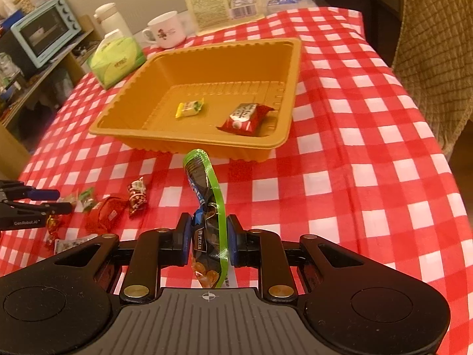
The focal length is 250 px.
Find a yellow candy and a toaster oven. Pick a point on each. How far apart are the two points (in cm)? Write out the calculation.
Yellow candy: pixel (189, 108), depth ~ 36.8 cm
Toaster oven: pixel (47, 28), depth ~ 101.7 cm
Gap across the image ~ 109.9 cm
Depth gap = 101.7 - 36.8 = 64.9 cm
Straight-line distance = sqrt(gap across the image**2 + depth gap**2) = sqrt(109.9**2 + 64.9**2) = 127.6 cm
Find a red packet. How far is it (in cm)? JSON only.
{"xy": [245, 118], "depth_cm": 29.1}
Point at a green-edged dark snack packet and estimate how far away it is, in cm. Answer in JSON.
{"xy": [205, 196], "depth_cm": 13.5}
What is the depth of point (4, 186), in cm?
27.6
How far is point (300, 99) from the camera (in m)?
0.32
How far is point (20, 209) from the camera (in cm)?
24.2
